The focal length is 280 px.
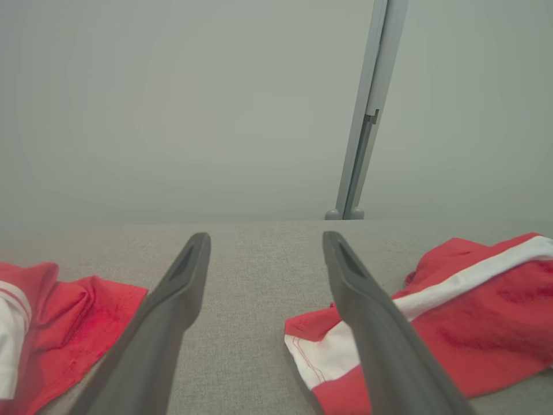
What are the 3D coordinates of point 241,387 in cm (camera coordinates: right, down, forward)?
(-2.6, 13.3, 20.2)

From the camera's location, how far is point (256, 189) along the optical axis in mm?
707

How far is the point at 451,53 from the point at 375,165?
298 mm

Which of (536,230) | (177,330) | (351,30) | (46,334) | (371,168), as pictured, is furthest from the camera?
(371,168)

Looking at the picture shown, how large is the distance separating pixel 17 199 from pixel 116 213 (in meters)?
0.203

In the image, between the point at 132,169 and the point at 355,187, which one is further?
the point at 355,187

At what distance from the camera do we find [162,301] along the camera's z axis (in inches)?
2.86

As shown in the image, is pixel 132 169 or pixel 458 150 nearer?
pixel 132 169

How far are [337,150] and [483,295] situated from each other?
1.718 ft

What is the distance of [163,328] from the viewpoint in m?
0.067

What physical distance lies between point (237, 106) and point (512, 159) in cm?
78.6

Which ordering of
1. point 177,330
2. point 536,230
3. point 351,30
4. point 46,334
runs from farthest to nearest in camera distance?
point 351,30
point 536,230
point 46,334
point 177,330

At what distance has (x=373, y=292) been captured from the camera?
7.7cm

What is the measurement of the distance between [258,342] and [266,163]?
49.8 cm

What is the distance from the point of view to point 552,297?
0.218 metres

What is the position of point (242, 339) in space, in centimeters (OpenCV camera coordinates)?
(-2.9, 11.3, 23.8)

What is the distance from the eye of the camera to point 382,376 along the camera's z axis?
0.062m

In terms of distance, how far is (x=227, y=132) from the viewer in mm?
634

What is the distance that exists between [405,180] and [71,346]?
2.597 feet

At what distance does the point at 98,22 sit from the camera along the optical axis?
1.652ft

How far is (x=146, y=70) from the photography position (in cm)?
55.2

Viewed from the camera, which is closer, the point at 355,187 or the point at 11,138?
the point at 11,138

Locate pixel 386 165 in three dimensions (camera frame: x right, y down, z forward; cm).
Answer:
(29.1, -10.9, 75.5)
